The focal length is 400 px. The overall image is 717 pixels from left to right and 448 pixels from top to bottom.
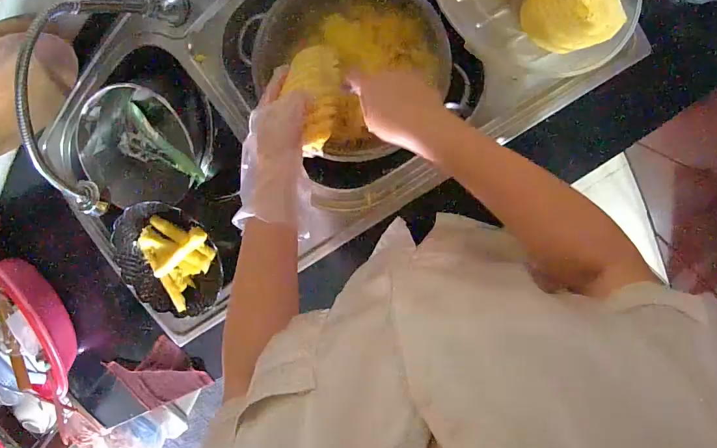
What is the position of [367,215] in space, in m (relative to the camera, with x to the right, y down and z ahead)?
(0.011, -0.011, 0.512)

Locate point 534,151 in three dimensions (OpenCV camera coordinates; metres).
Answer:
(0.209, -0.087, 0.440)

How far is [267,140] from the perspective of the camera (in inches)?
16.14

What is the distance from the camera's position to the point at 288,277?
0.408 metres

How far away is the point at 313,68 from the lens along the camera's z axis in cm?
47.1

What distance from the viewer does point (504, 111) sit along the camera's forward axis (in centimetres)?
43.6

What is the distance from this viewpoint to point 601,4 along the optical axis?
251 millimetres

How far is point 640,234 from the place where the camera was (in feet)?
3.737

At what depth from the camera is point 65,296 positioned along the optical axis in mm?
693

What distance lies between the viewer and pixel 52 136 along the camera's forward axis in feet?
1.821

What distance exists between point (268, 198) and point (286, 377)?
208 millimetres

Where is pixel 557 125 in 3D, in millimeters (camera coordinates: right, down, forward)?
(234, -117, 422)

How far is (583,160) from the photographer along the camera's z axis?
0.428m

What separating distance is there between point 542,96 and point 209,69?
0.428 m
